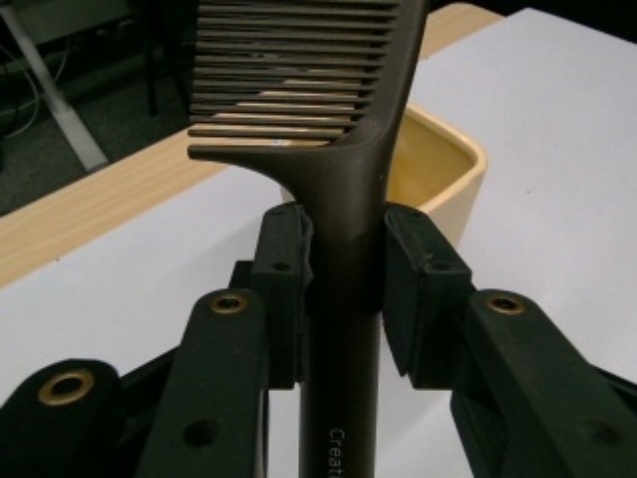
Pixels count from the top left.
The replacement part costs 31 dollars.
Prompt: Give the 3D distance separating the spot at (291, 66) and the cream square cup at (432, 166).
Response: 16.0 centimetres.

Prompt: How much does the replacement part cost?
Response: The replacement part costs 31 dollars.

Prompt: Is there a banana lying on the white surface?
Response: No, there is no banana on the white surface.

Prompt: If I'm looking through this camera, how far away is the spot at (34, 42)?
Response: 128.6 centimetres.

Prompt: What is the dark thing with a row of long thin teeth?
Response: A comb

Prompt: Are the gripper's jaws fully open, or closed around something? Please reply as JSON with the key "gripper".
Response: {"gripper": "closed around something"}

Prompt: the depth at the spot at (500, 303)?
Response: 7.3 centimetres.

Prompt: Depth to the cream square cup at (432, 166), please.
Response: 24.1 centimetres.

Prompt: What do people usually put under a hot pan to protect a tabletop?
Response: A trivet

